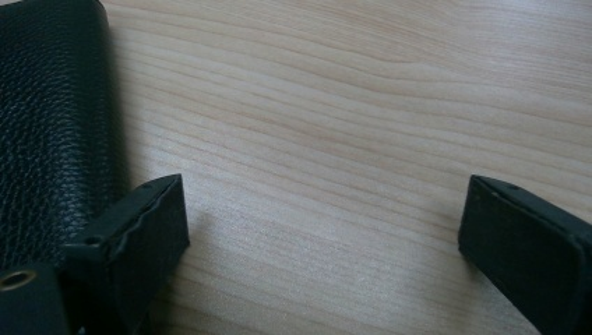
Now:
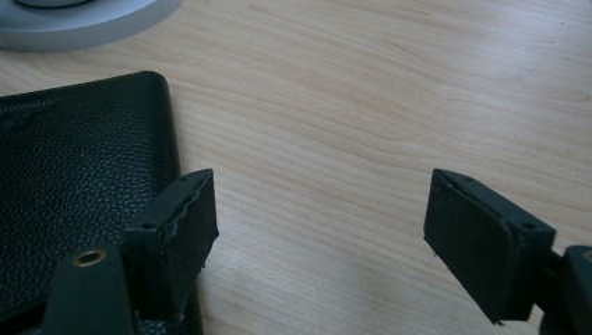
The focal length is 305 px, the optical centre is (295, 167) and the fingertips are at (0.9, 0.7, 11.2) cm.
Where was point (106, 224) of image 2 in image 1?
[9, 187]
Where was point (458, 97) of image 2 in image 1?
[482, 3]
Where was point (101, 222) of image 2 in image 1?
[2, 186]
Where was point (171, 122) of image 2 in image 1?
[109, 59]
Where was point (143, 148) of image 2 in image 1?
[62, 88]
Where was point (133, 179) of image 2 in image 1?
[47, 128]
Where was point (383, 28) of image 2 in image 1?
out of view
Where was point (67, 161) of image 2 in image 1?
out of view
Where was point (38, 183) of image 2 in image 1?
out of view
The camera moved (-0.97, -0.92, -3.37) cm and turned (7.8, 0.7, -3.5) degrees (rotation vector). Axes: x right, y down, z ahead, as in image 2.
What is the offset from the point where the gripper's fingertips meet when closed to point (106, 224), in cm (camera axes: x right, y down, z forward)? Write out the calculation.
Same point in image 1: (9, 187)
Lens distortion: small
With the camera's turn undone = (9, 187) rotated by (-7.8, -0.7, 3.5) degrees = (-4, 212)
Shift in x = -4 - 106 = -110 px
Pixels from centre = -4 - 295 = -299 px
Depth = (focal length × move right - pixels from centre × move ahead) / shift = (305 × (-0.97) - (-299) × (-3.37)) / (-110) = (-295.85 - 1007.63) / (-110) = -1303.48 / (-110) = 11.8 cm
Right of the camera = (x - centre x) × depth / focal length = (106 - 295) × 11.8 / 305 = -7.3 cm
Down from the camera = (y - centre y) × depth / focal length = (224 - 167) × 11.8 / 305 = 2.2 cm
Offset = (right, down, depth) - fingertips = (-7.3, 2.2, 11.8) - (0.9, 0.7, 11.2) = (-8.2, 1.5, 0.6) cm
Between the fingers? no
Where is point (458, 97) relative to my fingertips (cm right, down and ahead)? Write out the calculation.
Same point in image 1: (482, 3)
Lens distortion: small
With the camera's turn undone = (482, 3) rotated by (-7.8, -0.7, 3.5) degrees = (474, 65)
Shift in y = 65 - 97 = -32 px
Pixels from centre = 65 - 167 = -102 px
Depth = (focal length × move down - pixels from centre × move ahead) / shift = (305 × (-0.92) - (-102) × (-3.37)) / (-32) = (-280.6 - 343.74) / (-32) = -624.34 / (-32) = 19.5 cm
Right of the camera = (x - centre x) × depth / focal length = (458 - 295) × 19.5 / 305 = 10.4 cm
Down from the camera = (y - centre y) × depth / focal length = (97 - 167) × 19.5 / 305 = -4.5 cm
Offset = (right, down, depth) - fingertips = (10.4, -4.5, 19.5) - (0.9, 0.7, 11.2) = (9.5, -5.2, 8.3) cm
Between the fingers? no
